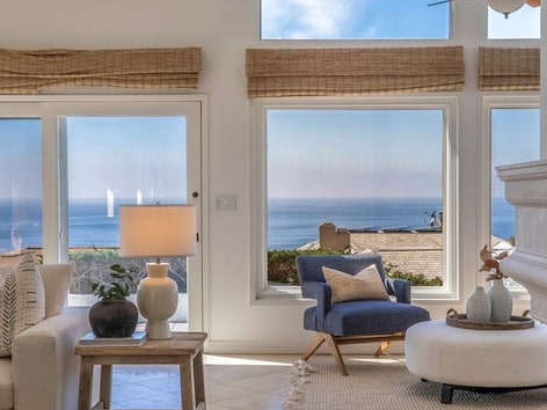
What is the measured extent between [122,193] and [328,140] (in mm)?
1759

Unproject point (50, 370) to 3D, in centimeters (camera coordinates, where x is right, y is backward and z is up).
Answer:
(-101, -331, -75)

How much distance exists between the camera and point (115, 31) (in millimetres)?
5849

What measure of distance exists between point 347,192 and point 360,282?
35.8 inches

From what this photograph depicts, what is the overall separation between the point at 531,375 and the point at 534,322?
1.53 ft

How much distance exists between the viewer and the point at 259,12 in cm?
583

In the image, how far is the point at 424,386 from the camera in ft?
15.4

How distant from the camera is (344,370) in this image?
16.6 feet

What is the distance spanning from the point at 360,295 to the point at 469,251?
1.05m

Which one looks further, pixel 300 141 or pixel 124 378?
pixel 300 141

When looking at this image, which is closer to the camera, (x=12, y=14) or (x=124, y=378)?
(x=124, y=378)

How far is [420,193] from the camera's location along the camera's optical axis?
5966mm

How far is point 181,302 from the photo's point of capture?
5972 mm

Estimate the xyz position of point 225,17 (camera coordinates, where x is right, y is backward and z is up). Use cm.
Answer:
(-39, -582, 150)

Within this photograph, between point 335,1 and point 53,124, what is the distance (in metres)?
2.50

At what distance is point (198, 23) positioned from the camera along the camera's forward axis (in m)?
5.82

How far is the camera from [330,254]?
6078 millimetres

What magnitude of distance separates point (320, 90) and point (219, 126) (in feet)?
2.82

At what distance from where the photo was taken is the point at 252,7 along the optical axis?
582 cm

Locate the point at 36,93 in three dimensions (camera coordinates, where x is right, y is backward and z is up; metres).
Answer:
(-1.89, -5.85, 0.89)
